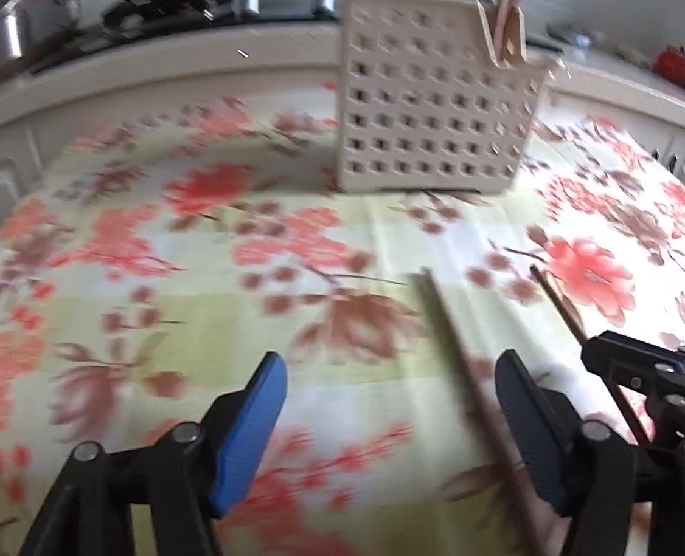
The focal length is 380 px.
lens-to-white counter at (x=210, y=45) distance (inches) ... 12.9
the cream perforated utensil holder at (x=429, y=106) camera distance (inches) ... 8.8
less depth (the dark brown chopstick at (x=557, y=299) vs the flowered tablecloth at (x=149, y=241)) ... dark brown chopstick
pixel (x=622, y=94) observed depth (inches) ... 14.5
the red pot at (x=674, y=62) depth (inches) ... 24.8
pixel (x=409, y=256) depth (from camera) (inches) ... 8.9
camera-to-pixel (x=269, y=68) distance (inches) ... 14.2
